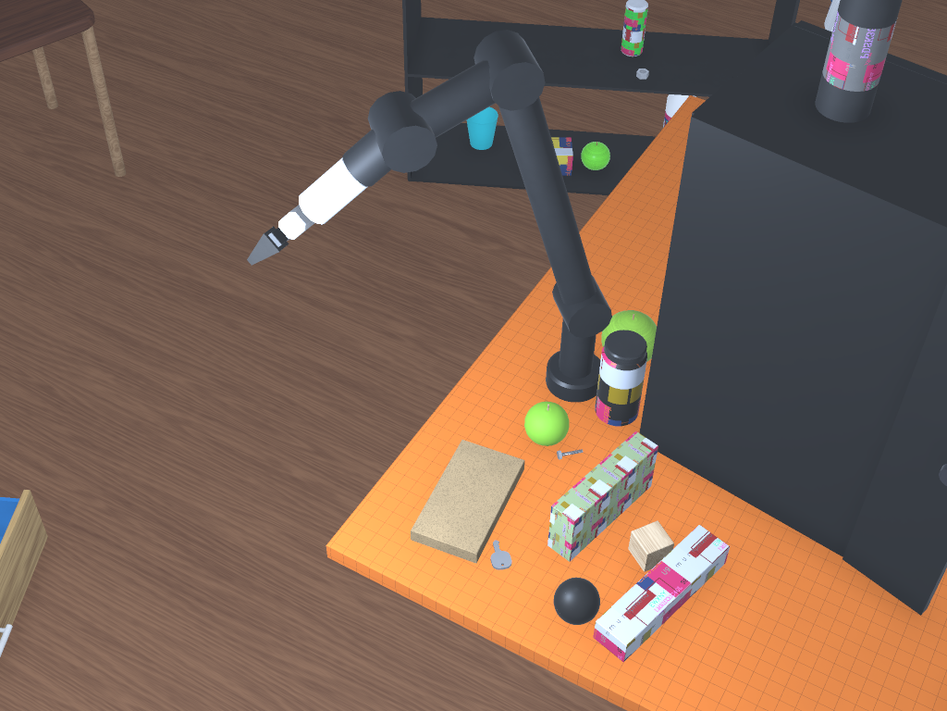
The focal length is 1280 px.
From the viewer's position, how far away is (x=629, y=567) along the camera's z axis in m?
1.624

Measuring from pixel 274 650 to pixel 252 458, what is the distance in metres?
0.460

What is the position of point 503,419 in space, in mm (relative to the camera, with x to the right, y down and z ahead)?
(42, 90, 1794)

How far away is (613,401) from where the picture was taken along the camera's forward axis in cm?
174.7

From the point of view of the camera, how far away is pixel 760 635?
1.557 metres

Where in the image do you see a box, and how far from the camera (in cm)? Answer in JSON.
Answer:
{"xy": [660, 592], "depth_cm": 155.4}

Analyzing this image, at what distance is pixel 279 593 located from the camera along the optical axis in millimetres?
2417

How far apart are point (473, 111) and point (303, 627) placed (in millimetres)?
1268

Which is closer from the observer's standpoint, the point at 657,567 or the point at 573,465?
the point at 657,567

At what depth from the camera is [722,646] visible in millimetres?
1546

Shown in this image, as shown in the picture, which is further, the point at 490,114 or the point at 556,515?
the point at 490,114

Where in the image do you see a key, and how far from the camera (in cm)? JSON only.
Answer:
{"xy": [500, 557], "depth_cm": 162.7}

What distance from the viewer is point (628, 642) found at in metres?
1.505

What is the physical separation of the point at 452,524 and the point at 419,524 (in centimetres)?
4.3

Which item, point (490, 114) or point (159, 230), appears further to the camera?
point (490, 114)

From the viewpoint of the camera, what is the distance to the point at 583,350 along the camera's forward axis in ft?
5.785

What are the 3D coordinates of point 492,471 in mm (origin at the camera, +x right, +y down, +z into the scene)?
(25, 155, 1702)

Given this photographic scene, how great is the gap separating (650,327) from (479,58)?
0.553 meters

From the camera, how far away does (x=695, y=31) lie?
380.7 centimetres
